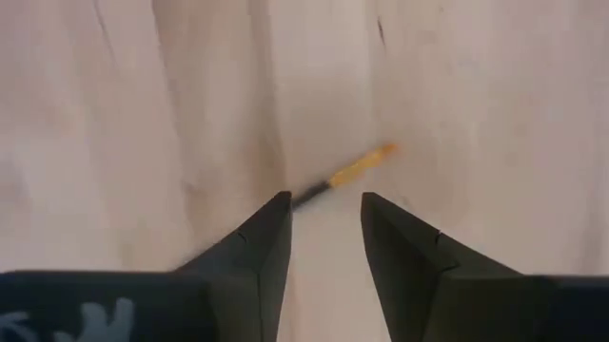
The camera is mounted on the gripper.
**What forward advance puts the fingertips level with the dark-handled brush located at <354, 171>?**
35 millimetres.

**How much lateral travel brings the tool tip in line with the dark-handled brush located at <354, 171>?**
13 millimetres to the right.

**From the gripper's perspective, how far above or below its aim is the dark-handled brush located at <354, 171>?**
7 millimetres up.

